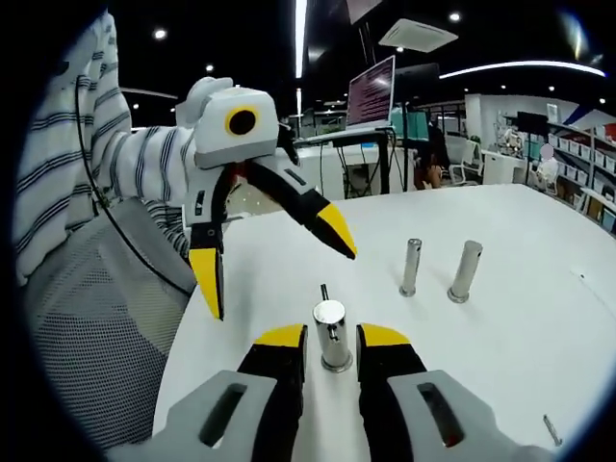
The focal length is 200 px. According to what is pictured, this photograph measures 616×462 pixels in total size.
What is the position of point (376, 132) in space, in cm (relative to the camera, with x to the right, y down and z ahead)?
(14.8, -27.7, 48.2)

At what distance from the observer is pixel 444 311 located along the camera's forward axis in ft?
0.55

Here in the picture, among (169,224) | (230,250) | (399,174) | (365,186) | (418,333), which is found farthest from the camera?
(365,186)

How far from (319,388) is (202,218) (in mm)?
154

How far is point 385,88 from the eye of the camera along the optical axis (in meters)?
0.46

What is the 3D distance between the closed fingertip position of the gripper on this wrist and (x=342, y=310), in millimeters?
22

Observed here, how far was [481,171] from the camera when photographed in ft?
7.89

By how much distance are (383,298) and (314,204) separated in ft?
0.39

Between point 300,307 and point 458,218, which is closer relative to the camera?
point 300,307

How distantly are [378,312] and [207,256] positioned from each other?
15.9cm

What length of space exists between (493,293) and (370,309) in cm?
15.1

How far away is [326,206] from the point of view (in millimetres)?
174

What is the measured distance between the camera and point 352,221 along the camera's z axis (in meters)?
0.38

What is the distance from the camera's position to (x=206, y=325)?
185 mm

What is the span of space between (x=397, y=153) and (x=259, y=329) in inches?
77.37

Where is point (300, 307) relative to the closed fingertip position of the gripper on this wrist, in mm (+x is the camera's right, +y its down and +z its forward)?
(-26, 13, 80)

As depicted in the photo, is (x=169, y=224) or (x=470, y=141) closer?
(x=169, y=224)

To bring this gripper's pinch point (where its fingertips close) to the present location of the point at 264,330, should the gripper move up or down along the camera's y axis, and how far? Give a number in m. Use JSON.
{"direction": "down", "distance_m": 0.031}

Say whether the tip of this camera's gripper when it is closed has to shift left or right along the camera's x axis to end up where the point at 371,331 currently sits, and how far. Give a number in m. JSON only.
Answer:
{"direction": "right", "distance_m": 0.022}

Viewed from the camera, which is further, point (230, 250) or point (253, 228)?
point (253, 228)

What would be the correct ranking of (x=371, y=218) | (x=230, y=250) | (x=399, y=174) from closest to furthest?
(x=230, y=250)
(x=371, y=218)
(x=399, y=174)

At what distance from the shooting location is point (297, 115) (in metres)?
4.58

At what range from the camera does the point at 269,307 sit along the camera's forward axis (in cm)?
20.9

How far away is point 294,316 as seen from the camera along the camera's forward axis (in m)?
0.20

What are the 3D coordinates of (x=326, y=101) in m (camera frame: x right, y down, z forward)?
(0.148, -3.619, 4.642)

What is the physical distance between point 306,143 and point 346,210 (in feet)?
0.68

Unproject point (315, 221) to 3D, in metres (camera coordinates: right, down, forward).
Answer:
(-0.005, -0.012, 0.166)
